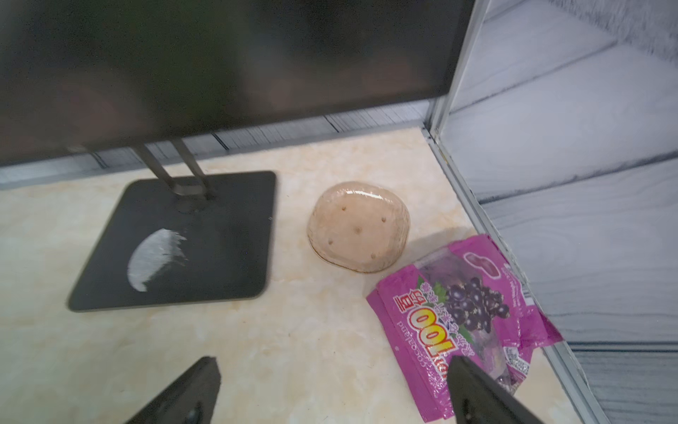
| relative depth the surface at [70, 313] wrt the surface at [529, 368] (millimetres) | 48 |
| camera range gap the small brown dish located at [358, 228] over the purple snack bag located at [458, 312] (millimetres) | 109 |
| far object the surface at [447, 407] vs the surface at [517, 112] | surface at [517, 112] |
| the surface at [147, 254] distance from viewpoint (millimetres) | 321 |
